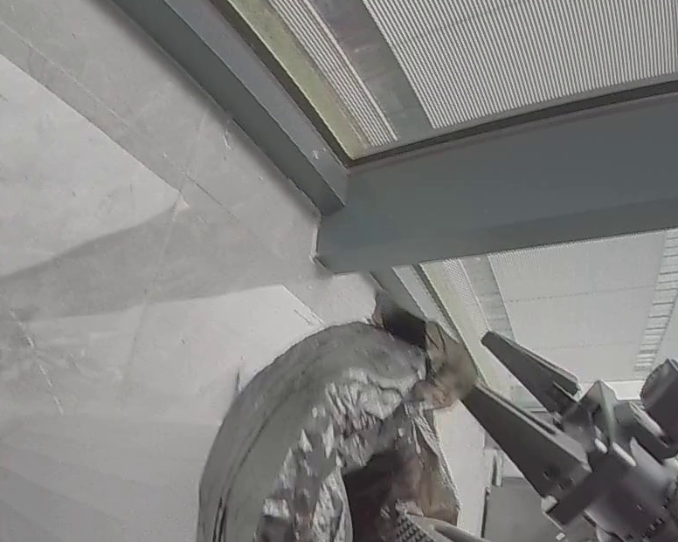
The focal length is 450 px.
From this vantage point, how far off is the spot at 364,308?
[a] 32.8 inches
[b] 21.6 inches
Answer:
[a] 32.8 inches
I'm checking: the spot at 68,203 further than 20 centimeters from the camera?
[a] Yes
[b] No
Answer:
[a] Yes
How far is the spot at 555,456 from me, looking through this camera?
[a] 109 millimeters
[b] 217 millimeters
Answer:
[b] 217 millimeters
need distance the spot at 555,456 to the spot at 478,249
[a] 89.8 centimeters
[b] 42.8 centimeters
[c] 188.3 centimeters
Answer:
[b] 42.8 centimeters
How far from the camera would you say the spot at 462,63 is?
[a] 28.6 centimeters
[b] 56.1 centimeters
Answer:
[b] 56.1 centimeters
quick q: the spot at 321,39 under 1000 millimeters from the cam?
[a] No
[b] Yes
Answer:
[b] Yes
